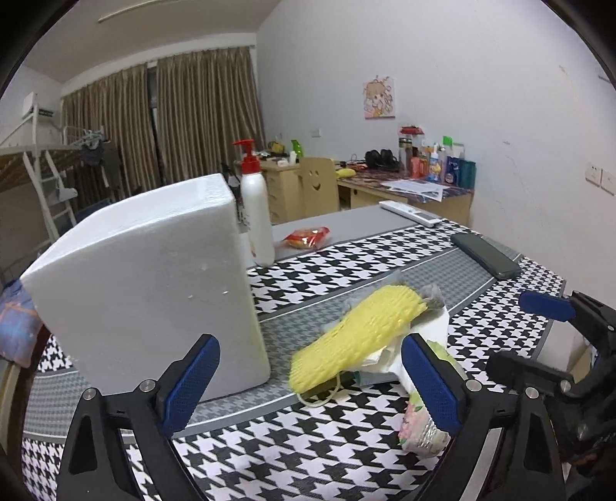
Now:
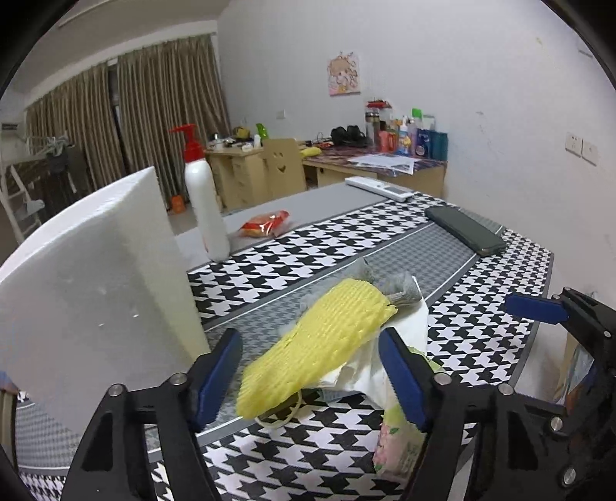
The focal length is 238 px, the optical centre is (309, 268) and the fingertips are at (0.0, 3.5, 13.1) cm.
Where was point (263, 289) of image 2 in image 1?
[307, 293]
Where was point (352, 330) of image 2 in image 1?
[392, 320]
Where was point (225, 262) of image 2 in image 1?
[270, 268]
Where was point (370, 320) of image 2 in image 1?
[407, 312]
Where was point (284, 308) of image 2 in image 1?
[326, 310]
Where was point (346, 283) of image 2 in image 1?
[385, 288]
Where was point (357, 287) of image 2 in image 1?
[395, 291]
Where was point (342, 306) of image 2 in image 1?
[381, 306]
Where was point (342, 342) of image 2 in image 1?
[384, 329]
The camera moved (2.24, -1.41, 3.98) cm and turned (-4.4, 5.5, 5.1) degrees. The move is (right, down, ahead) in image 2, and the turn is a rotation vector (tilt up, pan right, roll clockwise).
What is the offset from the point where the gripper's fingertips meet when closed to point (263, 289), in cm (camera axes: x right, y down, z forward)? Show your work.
Same point in image 1: (307, 293)
Lens distortion: small
Corrected for the turn = (307, 293) rotated by (4.4, -5.5, -5.1) degrees = (286, 276)
Parallax in x = 286 - 263 = 23 px
Pixels from centre = 286 - 309 = -23 px
Depth = (focal length × move right - pixels from centre × move ahead) / parallax = (238 × 2.24 - (-23) × 3.98) / 23 = (533.12 - (-91.54)) / 23 = 624.66 / 23 = 27.2 cm
Right of the camera = (x - centre x) × depth / focal length = (263 - 309) × 27.2 / 238 = -5.3 cm
Down from the camera = (y - centre y) × depth / focal length = (289 - 268) × 27.2 / 238 = 2.4 cm
Offset = (right, down, depth) - fingertips = (-5.3, 2.4, 27.2) - (0.0, 3.5, 13.1) = (-5.3, -1.1, 14.1) cm
Between the fingers? no
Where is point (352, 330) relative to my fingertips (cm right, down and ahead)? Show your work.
Same point in image 1: (392, 320)
Lens distortion: small
Corrected for the turn = (392, 320) rotated by (4.4, -5.5, -5.1) degrees = (370, 294)
Parallax in y = 294 - 330 = -36 px
Pixels from centre = 294 - 268 = 26 px
Depth = (focal length × move down - pixels from centre × move ahead) / parallax = (238 × (-1.41) - 26 × 3.98) / (-36) = (-335.58 - 103.48) / (-36) = -439.06 / (-36) = 12.2 cm
Right of the camera = (x - centre x) × depth / focal length = (352 - 309) × 12.2 / 238 = 2.2 cm
Down from the camera = (y - centre y) × depth / focal length = (330 - 268) × 12.2 / 238 = 3.2 cm
Offset = (right, down, depth) - fingertips = (2.2, 3.2, 12.2) - (0.0, 3.5, 13.1) = (2.2, -0.3, -0.9) cm
Between the fingers? maybe
